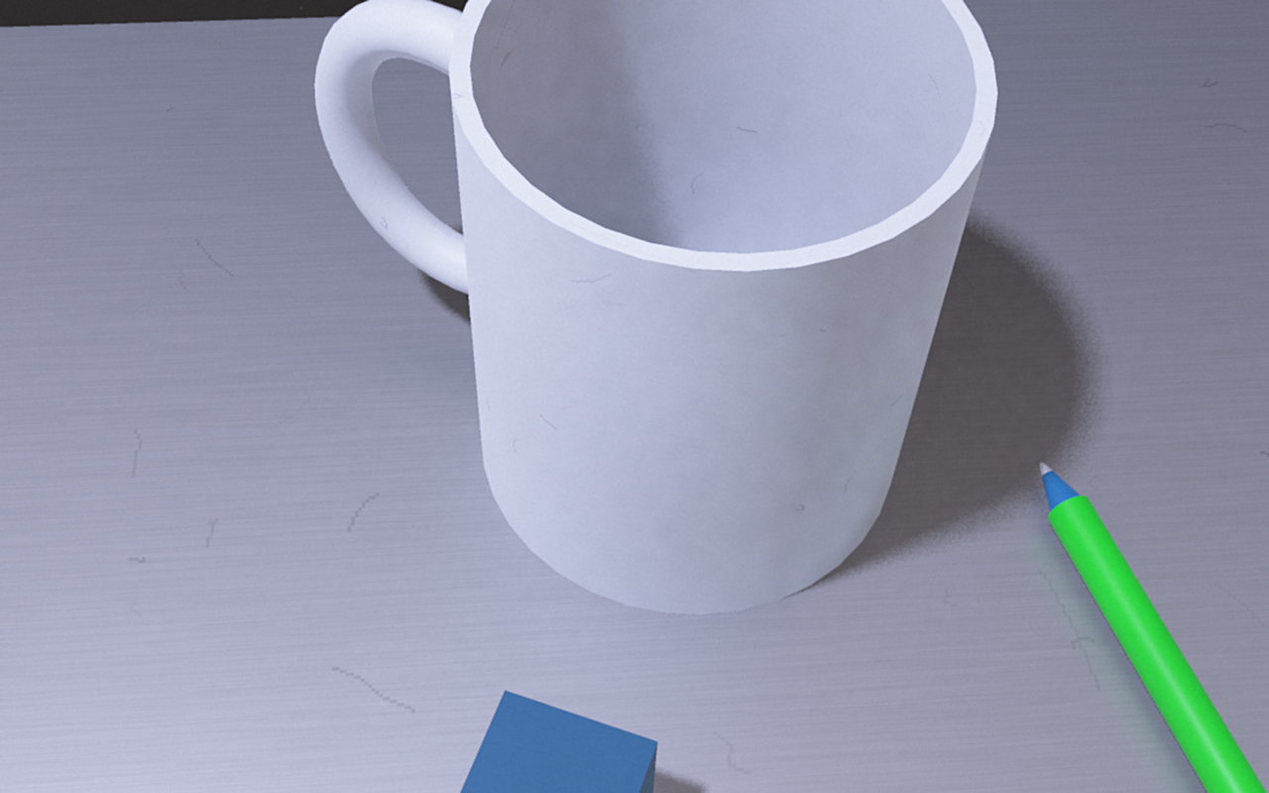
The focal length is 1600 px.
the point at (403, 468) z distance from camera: 30.5 cm.
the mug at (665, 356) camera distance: 22.8 cm.
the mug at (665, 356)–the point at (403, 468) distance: 9.3 cm.
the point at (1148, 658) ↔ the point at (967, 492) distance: 4.7 cm.
